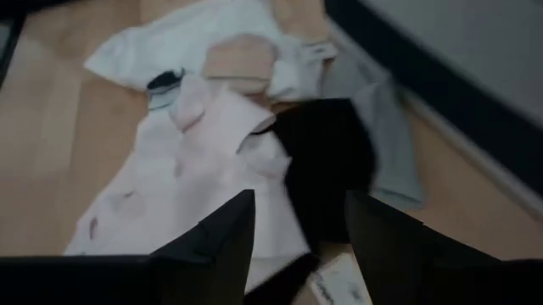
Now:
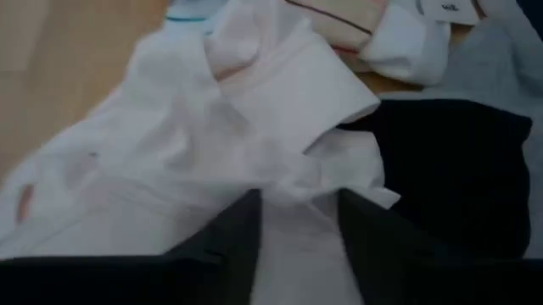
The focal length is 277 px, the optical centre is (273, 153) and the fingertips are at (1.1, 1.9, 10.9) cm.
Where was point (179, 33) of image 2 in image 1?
[157, 113]
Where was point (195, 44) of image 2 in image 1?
[167, 118]
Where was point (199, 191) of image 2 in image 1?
[185, 185]
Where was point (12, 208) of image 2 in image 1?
[87, 233]
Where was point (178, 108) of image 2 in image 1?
[168, 151]
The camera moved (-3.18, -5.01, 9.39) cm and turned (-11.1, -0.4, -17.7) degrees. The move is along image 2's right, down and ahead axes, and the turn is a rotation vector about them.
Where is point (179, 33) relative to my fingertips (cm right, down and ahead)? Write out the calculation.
In image 1: (157, 113)
Lens distortion: small
With the camera's turn undone = (157, 113) rotated by (11.1, 0.4, 17.7) degrees = (179, 21)
Parallax in y = 21 - 33 = -12 px
Pixels from centre = 21 - 153 = -132 px
Depth = (focal length * move down - pixels from centre * move ahead) / parallax = (277 * (-5.01) - (-132) * 9.39) / (-12) = (-1387.77 - (-1239.48)) / (-12) = -148.29 / (-12) = 12.4 cm
Right of the camera = (x - centre x) * depth / focal length = (179 - 273) * 12.4 / 277 = -4.2 cm
Down from the camera = (y - centre y) * depth / focal length = (33 - 153) * 12.4 / 277 = -5.4 cm
Offset = (right, down, depth) - fingertips = (-4.2, -5.4, 12.4) - (1.1, 1.9, 10.9) = (-5.3, -7.3, 1.5) cm
Would closing now pinch that exact spot? no
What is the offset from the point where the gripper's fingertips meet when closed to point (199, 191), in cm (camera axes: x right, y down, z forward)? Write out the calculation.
In image 1: (185, 185)
Lens distortion: small
With the camera's turn undone = (185, 185) rotated by (11.1, 0.4, 17.7) degrees = (189, 104)
Parallax in y = 104 - 191 = -87 px
Pixels from centre = 104 - 153 = -49 px
Depth = (focal length * move down - pixels from centre * move ahead) / parallax = (277 * (-5.01) - (-49) * 9.39) / (-87) = (-1387.77 - (-460.11)) / (-87) = -927.66 / (-87) = 10.7 cm
Right of the camera = (x - centre x) * depth / focal length = (199 - 273) * 10.7 / 277 = -2.9 cm
Down from the camera = (y - centre y) * depth / focal length = (191 - 153) * 10.7 / 277 = 1.5 cm
Offset = (right, down, depth) - fingertips = (-2.9, 1.5, 10.7) - (1.1, 1.9, 10.9) = (-4.0, -0.4, -0.2) cm
Would closing now pinch that exact spot? maybe
